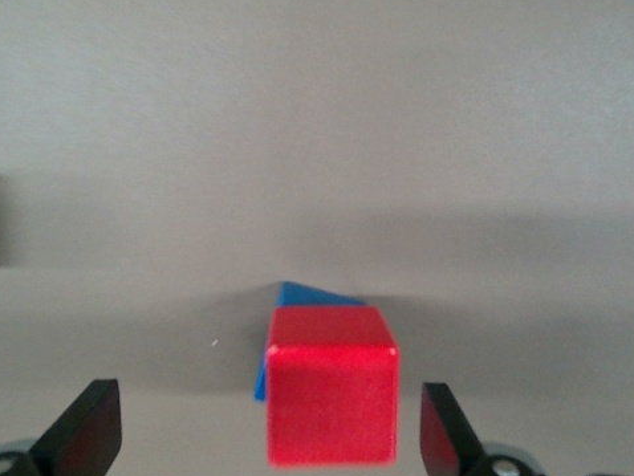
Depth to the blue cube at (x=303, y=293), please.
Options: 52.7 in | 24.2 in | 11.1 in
11.1 in
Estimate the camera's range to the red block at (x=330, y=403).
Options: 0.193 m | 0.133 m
0.193 m
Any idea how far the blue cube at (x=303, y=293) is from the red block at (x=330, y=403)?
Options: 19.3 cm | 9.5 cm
9.5 cm
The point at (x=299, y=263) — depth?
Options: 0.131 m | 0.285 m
0.285 m
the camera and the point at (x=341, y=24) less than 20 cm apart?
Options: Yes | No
No
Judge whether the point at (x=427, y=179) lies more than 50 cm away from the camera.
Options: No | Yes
No
